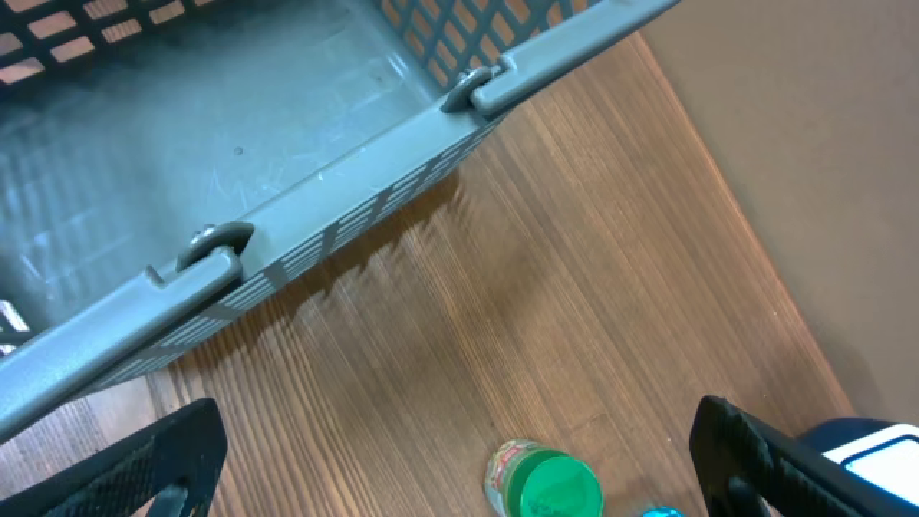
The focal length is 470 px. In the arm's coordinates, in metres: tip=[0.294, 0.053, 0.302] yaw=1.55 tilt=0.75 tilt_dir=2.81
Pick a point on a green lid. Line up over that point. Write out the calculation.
Green lid: at (563, 493)
Where the gripper would land: (355, 387)
Error right in the image ~ 0.146 m
Error up in the image ~ -0.071 m
Image right, in the arm's axes = (cos(yaw), sin(yaw)) = (cos(1.55), sin(1.55)) = (0.021, 1.000)
Image up, in the arm's axes = (-sin(yaw), cos(yaw)) = (-1.000, 0.021)
Move = error right * image right + error up * image up = 0.146 * (0.021, 1.000) + (-0.071) * (-1.000, 0.021) = (0.074, 0.145) m
Target = tip + move = (0.294, 0.053) + (0.074, 0.145) = (0.368, 0.198) m
Length of the move = sqrt(0.074**2 + 0.145**2) = 0.163 m
Lined up before moving (within 0.02 m)? 0.163 >= 0.02, so no
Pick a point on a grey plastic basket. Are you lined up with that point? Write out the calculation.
Grey plastic basket: at (263, 119)
Where the gripper would land: (355, 387)
Error right in the image ~ -0.092 m
Error up in the image ~ 0.218 m
Image right, in the arm's axes = (cos(yaw), sin(yaw)) = (cos(1.55), sin(1.55)) = (0.021, 1.000)
Image up, in the arm's axes = (-sin(yaw), cos(yaw)) = (-1.000, 0.021)
Move = error right * image right + error up * image up = -0.092 * (0.021, 1.000) + 0.218 * (-1.000, 0.021) = (-0.220, -0.087) m
Target = tip + move = (0.294, 0.053) + (-0.220, -0.087) = (0.074, -0.034) m
Length of the move = sqrt((-0.220)**2 + (-0.087)**2) = 0.237 m
Lined up (within 0.02 m)? 0.237 >= 0.02, so no
